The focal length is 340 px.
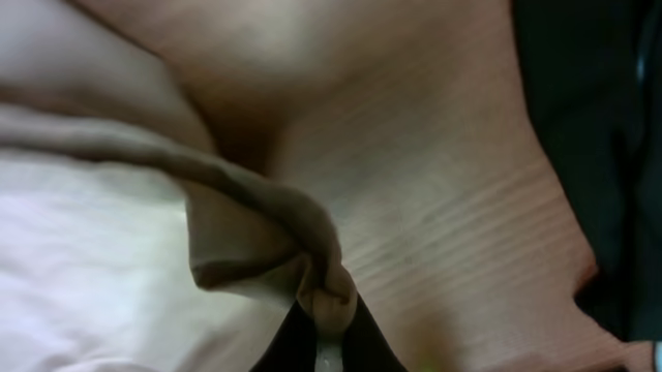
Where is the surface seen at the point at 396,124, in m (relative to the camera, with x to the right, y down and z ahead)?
(0.035, -0.031, 0.171)

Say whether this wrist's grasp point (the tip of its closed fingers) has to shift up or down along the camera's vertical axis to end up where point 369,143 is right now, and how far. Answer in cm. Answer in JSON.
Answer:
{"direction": "up", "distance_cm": 5.7}

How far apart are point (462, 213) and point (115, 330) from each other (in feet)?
0.863

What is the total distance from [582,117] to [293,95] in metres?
0.149

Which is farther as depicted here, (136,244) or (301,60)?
(136,244)

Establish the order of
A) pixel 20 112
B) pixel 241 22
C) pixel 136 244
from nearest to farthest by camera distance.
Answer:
pixel 241 22
pixel 20 112
pixel 136 244

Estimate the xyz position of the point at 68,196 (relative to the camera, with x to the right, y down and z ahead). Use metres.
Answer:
(-0.153, 0.007, 0.197)

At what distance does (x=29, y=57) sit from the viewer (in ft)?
0.526

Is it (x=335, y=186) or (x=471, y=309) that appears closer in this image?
(x=335, y=186)

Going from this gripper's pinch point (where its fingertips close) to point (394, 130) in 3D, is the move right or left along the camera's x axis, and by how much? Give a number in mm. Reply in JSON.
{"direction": "right", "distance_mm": 35}

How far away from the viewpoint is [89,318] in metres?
0.247

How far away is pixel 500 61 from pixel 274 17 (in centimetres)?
10.7

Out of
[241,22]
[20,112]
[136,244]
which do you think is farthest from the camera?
[136,244]

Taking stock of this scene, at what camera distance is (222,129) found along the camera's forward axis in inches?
6.82

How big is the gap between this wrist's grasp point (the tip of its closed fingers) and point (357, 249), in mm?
113

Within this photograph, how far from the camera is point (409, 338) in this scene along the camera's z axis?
0.791 feet

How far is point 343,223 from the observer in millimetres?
198

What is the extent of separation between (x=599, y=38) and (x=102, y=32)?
0.751ft

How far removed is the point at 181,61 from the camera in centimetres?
15.8

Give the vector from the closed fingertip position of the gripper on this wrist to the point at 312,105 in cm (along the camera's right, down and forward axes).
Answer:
(-0.7, -7.4, 7.3)

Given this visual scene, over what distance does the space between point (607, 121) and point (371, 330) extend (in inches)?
7.13

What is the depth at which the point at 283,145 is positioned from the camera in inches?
6.95

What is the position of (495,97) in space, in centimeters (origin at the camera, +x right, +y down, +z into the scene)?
(8.3, -4.3, 16.5)

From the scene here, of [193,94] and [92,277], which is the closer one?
[193,94]

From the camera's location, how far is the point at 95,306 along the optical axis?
0.793 ft

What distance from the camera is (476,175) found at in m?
0.184

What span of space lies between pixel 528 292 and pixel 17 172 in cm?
32.1
